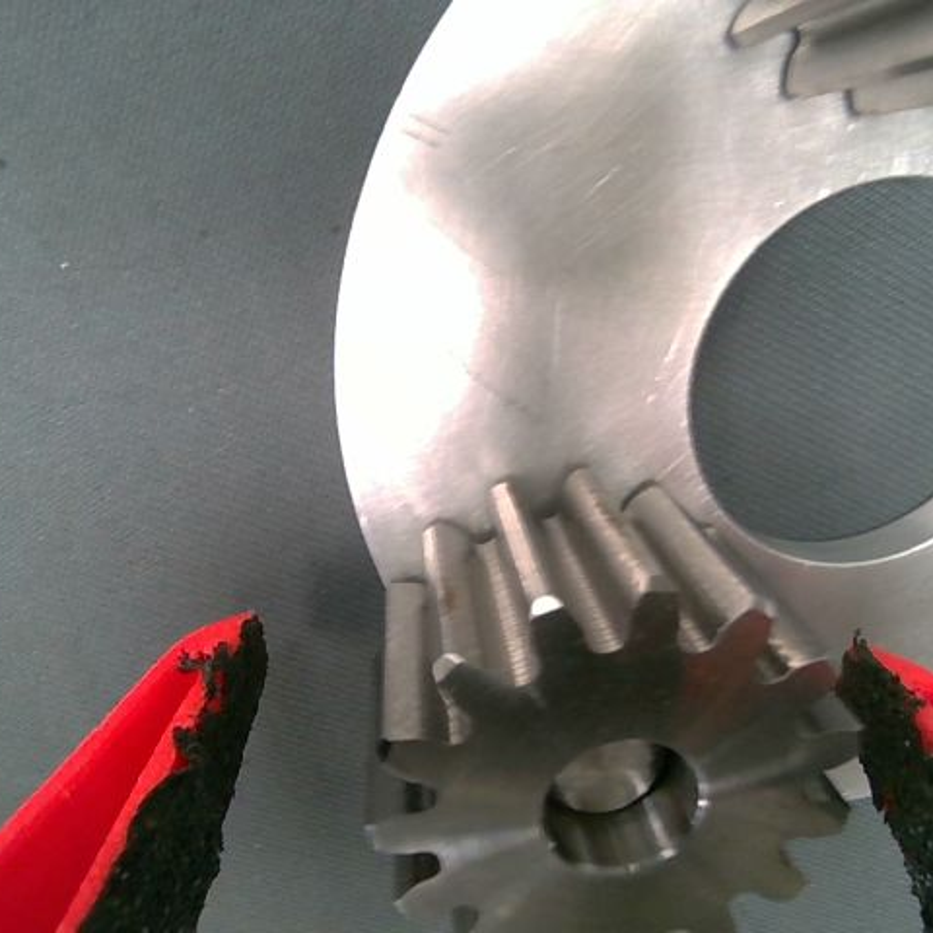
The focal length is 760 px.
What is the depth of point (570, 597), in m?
0.073
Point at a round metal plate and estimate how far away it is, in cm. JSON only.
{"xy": [587, 164], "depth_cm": 8.6}
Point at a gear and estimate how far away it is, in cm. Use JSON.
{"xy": [595, 766], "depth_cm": 8.0}
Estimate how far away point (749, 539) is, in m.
0.108
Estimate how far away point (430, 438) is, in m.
0.095
